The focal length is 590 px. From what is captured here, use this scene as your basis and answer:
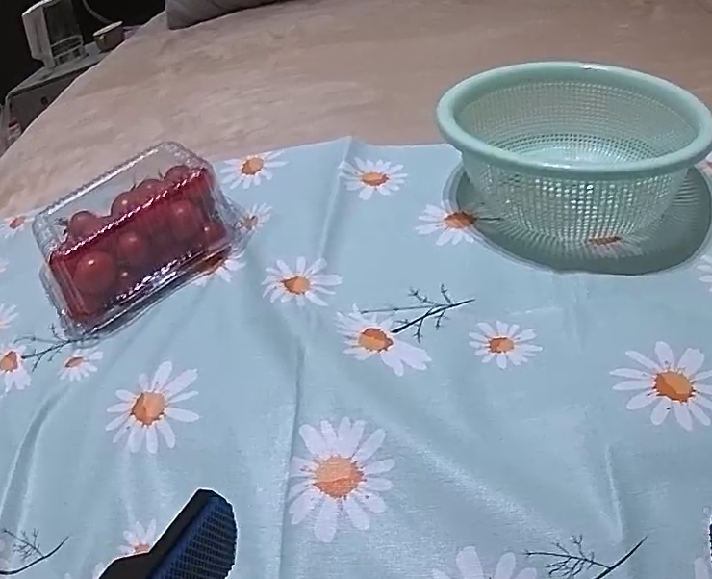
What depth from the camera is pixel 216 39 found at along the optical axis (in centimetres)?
113.0

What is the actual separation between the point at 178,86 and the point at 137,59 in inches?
14.34

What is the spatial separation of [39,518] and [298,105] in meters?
0.530

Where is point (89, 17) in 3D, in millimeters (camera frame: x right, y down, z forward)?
(-947, -920, 1741)

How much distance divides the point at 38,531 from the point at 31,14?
5.652ft

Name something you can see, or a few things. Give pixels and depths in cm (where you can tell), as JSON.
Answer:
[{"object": "bed", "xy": [373, 76], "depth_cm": 72.7}, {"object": "daisy cloth", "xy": [473, 432], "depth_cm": 28.6}, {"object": "green mesh basket", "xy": [577, 154]}]

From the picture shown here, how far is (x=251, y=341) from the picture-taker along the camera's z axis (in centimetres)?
36.2

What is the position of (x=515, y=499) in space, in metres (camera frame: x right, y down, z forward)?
(0.071, 0.096, 0.252)

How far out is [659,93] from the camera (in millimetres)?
427

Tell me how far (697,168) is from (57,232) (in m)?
0.519

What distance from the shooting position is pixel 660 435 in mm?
257

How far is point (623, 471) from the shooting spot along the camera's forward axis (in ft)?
0.816

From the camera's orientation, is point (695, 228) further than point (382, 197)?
No

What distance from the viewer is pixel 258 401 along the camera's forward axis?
32.3 centimetres

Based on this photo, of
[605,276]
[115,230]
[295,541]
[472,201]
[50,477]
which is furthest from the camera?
[472,201]

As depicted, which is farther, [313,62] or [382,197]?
[313,62]

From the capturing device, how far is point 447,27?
0.893 m

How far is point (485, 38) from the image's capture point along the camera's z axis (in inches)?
32.32
